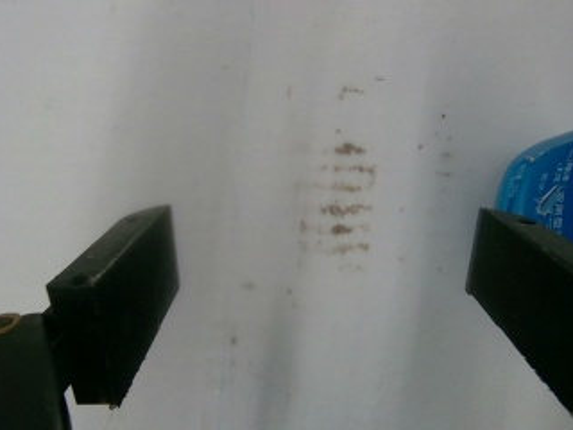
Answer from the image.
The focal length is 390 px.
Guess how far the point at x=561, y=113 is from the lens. 21.7 centimetres
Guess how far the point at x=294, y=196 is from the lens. 21.9 centimetres
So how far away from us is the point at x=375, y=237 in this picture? 21.7 centimetres
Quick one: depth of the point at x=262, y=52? 22.2 centimetres
